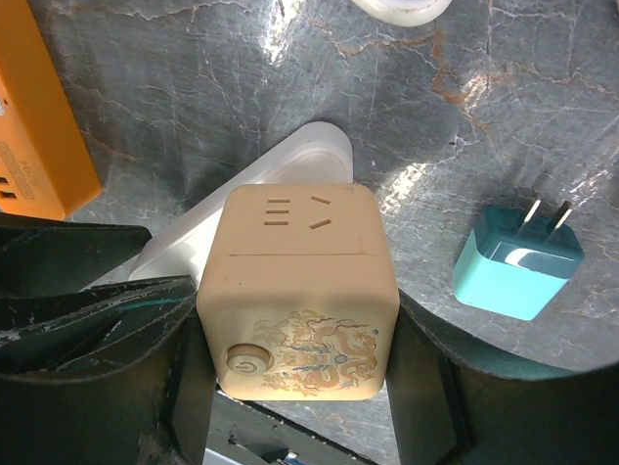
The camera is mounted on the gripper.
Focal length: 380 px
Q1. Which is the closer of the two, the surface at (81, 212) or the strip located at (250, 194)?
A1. That's the strip located at (250, 194).

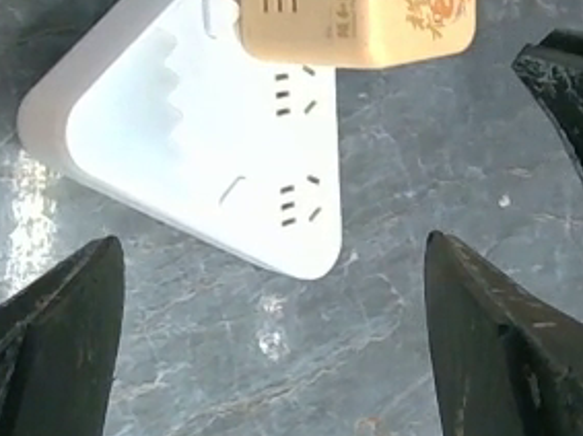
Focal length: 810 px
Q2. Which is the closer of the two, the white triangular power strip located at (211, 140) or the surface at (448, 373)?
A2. That's the surface at (448, 373).

